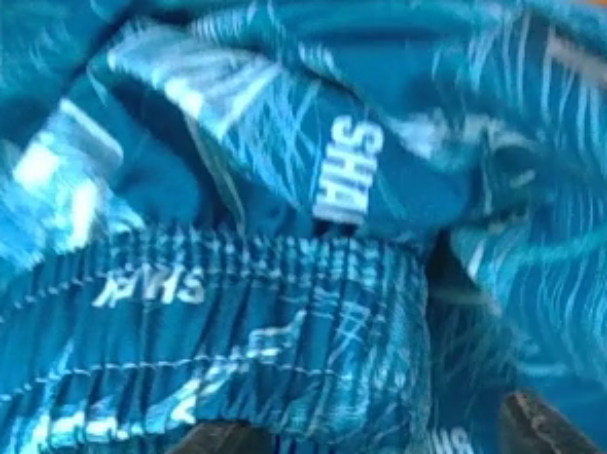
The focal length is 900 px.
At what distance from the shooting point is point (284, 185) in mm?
167

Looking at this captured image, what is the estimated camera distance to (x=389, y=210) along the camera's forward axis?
0.544ft

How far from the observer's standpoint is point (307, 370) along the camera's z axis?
0.519ft

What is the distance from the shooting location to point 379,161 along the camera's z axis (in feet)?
0.544

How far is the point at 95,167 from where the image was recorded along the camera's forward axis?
180 mm
